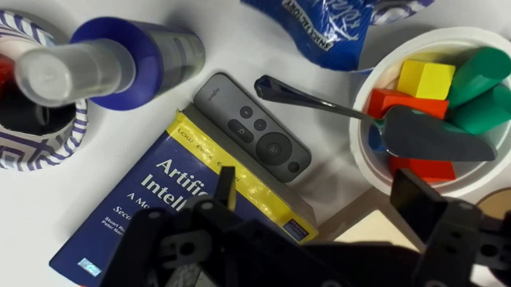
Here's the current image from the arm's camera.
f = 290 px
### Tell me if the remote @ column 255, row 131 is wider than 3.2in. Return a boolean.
false

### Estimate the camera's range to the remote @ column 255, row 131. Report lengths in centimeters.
30.6

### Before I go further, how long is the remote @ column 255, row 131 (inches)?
5.5

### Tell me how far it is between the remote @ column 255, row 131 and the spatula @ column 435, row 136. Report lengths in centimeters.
16.6

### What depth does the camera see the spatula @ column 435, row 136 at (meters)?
0.259

